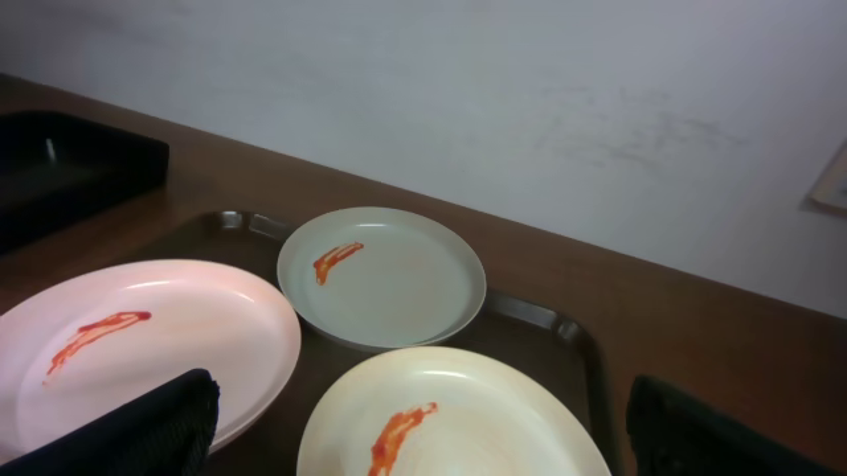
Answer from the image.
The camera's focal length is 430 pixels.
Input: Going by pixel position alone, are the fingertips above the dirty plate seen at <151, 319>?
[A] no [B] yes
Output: A
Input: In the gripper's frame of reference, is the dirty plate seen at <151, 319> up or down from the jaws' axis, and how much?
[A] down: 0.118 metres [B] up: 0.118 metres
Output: A
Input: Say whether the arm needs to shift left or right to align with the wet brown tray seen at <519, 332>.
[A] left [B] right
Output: B
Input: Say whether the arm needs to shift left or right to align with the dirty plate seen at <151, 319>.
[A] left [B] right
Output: A
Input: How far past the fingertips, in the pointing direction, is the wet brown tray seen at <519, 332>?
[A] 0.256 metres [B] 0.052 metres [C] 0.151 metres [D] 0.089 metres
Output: A
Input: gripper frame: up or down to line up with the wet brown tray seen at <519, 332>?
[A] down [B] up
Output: A
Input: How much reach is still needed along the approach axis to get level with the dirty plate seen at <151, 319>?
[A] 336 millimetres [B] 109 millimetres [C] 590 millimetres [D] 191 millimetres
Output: D
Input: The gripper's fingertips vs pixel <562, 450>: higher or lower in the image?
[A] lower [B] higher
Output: B
